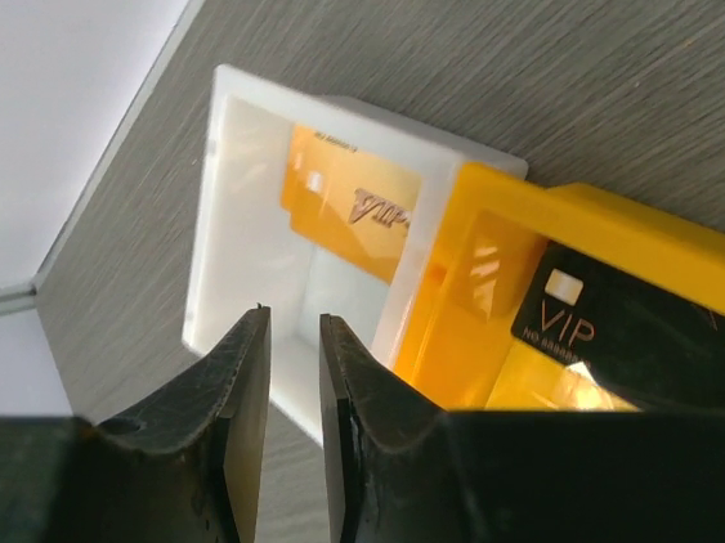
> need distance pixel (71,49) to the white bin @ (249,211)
approx. 216 mm
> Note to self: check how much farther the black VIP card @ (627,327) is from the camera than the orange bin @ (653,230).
approx. 49 mm
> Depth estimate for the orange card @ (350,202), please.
approx. 244 mm
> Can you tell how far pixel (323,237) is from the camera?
approx. 257 mm
